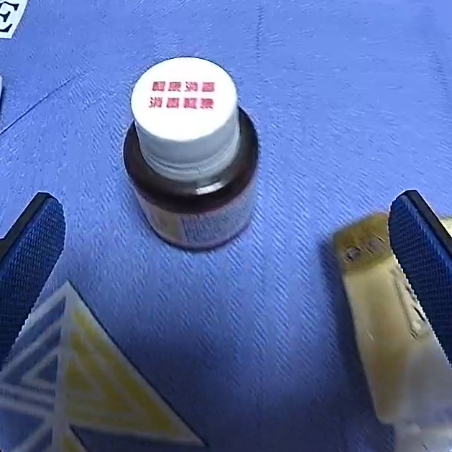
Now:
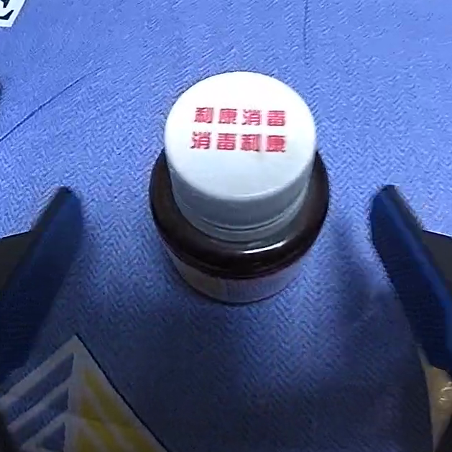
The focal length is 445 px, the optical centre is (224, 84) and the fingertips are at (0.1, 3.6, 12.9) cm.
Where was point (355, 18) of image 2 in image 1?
[302, 23]
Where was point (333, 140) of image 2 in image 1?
[277, 121]
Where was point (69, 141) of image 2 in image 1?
[63, 129]
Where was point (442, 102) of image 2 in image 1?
[375, 90]
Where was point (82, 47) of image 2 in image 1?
[73, 53]
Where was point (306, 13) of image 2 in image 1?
[259, 20]
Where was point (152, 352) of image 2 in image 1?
[130, 293]
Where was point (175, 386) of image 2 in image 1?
[148, 319]
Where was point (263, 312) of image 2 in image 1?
[219, 259]
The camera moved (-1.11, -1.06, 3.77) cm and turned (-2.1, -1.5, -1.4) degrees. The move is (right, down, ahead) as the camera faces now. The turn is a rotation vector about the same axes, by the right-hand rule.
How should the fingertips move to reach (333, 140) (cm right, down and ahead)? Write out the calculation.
Match in image 1: (277, 121)
Lens distortion: small
Corrected for the turn = (277, 121) rotated by (2.1, 1.5, 1.4) degrees = (288, 106)
Disparity in x = 288 − 333 = -45 px
Pixels from centre = 288 − 224 = 64 px
Depth = (focal length × move right − pixels from centre × move ahead) ÷ disparity = (445 × (-1.11) − 64 × 3.77) ÷ (-45) = (-493.95 − 241.28) ÷ (-45) = -735.23 ÷ (-45) = 16.3 cm
Right of the camera = (x − centre x) × depth ÷ focal length = (333 − 224) × 16.3 ÷ 445 = 4.0 cm
Down from the camera = (y − centre y) × depth ÷ focal length = (140 − 84) × 16.3 ÷ 445 = 2.1 cm
Offset = (right, down, depth) − fingertips = (4.0, 2.1, 16.3) − (0.1, 3.6, 12.9) = (3.9, -1.5, 3.4) cm
Is that point where the fingertips would close? no
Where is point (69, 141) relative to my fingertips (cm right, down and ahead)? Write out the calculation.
Match in image 1: (63, 129)
Lens distortion: small
Corrected for the turn = (63, 129) rotated by (2.1, 1.5, 1.4) degrees = (76, 108)
Disparity in y = 108 − 141 = -33 px
Pixels from centre = 108 − 84 = 24 px
Depth = (focal length × move down − pixels from centre × move ahead) ÷ disparity = (445 × (-1.06) − 24 × 3.77) ÷ (-33) = (-471.7 − 90.48) ÷ (-33) = -562.18 ÷ (-33) = 17.0 cm
Right of the camera ≈ -6.3 cm
Down from the camera ≈ 2.3 cm
Offset = (right, down, depth) − fingertips = (-6.3, 2.3, 17.0) − (0.1, 3.6, 12.9) = (-6.4, -1.3, 4.1) cm
Is that point where the fingertips would close? no
